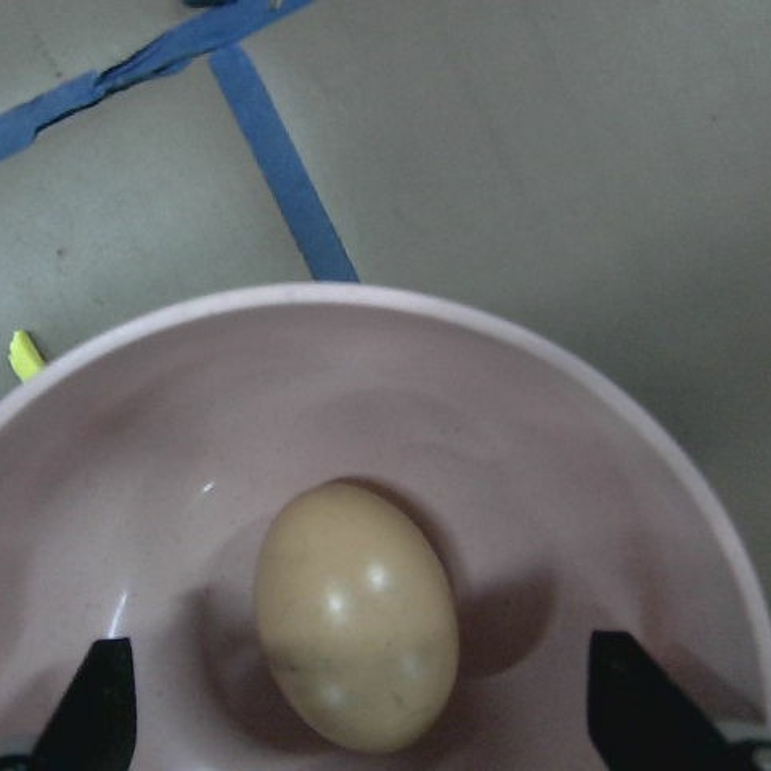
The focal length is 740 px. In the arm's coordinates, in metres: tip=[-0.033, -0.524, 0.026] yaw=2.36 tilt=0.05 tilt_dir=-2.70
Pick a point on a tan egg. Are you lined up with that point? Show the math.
Tan egg: pixel (355, 615)
Going straight down, the gripper lands at: (355, 654)
Error right in the picture ≈ -0.001 m
Error up in the picture ≈ 0.011 m
Picture right, in the arm's axes = (cos(yaw), sin(yaw)) = (cos(2.36), sin(2.36)) = (-0.710, 0.704)
Picture up, in the arm's axes = (-sin(yaw), cos(yaw)) = (-0.704, -0.710)
Move = error right * picture right + error up * picture up = -0.001 * (-0.710, 0.704) + 0.011 * (-0.704, -0.710) = (-0.007, -0.009) m
New position = tip + move = (-0.033, -0.524) + (-0.007, -0.009) = (-0.040, -0.533) m
Distance to move = sqrt((-0.007)^2 + (-0.009)^2) = 0.011 m
Lined up (within 0.02 m)? 0.011 < 0.02, so yes
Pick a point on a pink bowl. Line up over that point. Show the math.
Pink bowl: pixel (68, 482)
Going straight down, the gripper lands at: (355, 654)
Error right in the picture ≈ -0.059 m
Error up in the picture ≈ 0.038 m
Picture right, in the arm's axes = (cos(yaw), sin(yaw)) = (cos(2.36), sin(2.36)) = (-0.710, 0.704)
Picture up, in the arm's axes = (-sin(yaw), cos(yaw)) = (-0.704, -0.710)
Move = error right * picture right + error up * picture up = -0.059 * (-0.710, 0.704) + 0.038 * (-0.704, -0.710) = (0.015, -0.069) m
New position = tip + move = (-0.033, -0.524) + (0.015, -0.069) = (-0.018, -0.593) m
Distance to move = sqrt(0.015^2 + (-0.069)^2) = 0.071 m
Lined up already (within 0.02 m)? 0.071 >= 0.02, so no
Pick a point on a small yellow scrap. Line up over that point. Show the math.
Small yellow scrap: pixel (21, 355)
Going straight down, the gripper lands at: (355, 654)
Error right in the picture ≈ -0.079 m
Error up in the picture ≈ 0.064 m
Picture right, in the arm's axes = (cos(yaw), sin(yaw)) = (cos(2.36), sin(2.36)) = (-0.710, 0.704)
Picture up, in the arm's axes = (-sin(yaw), cos(yaw)) = (-0.704, -0.710)
Move = error right * picture right + error up * picture up = -0.079 * (-0.710, 0.704) + 0.064 * (-0.704, -0.710) = (0.011, -0.101) m
New position = tip + move = (-0.033, -0.524) + (0.011, -0.101) = (-0.022, -0.625) m
Distance to move = sqrt(0.011^2 + (-0.101)^2) = 0.102 m
Lined up already (within 0.02 m)? 0.102 >= 0.02, so no
